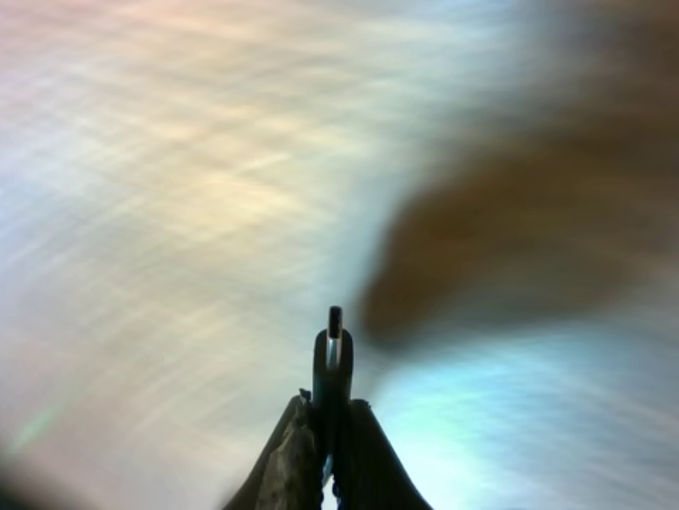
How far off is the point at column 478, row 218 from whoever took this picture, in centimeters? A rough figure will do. Estimated at 7 cm.
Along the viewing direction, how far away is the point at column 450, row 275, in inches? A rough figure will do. Roughly 3 in.
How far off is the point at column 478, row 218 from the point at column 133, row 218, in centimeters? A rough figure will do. 7 cm or so.
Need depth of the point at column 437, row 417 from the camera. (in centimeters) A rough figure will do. It's roughly 10 cm from the lens.
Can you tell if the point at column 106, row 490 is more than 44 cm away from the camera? No
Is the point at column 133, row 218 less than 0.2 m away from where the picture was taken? Yes
